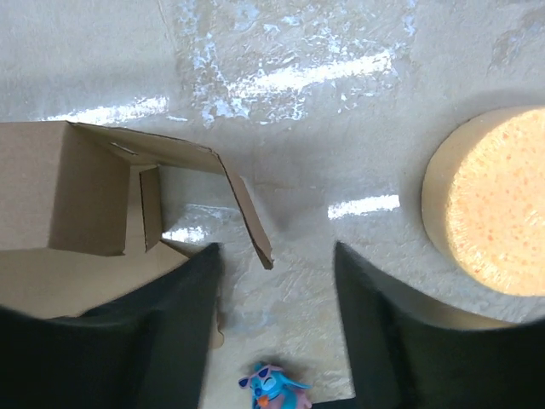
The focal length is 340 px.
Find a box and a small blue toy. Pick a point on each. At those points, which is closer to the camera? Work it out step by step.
Box: pixel (82, 244), depth ~ 13.5 cm
Small blue toy: pixel (275, 391), depth ~ 22.8 cm
Depths: 13.5 < 22.8
Answer: box
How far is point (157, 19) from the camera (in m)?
0.194
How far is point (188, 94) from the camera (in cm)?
20.4
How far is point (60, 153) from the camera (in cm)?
12.1
